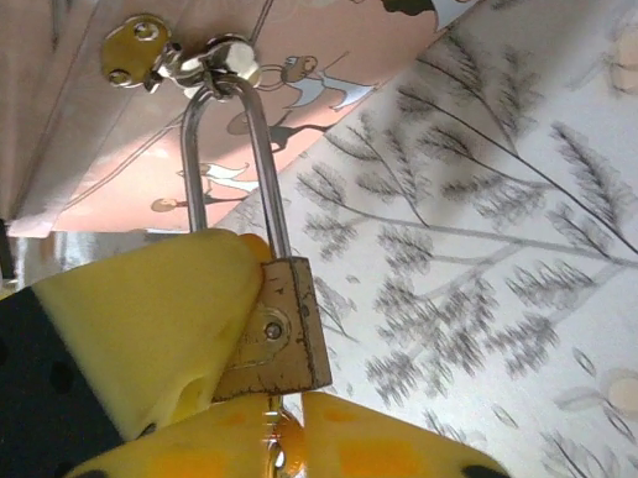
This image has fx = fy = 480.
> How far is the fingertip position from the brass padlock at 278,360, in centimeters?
About 1.1 centimeters straight-line.
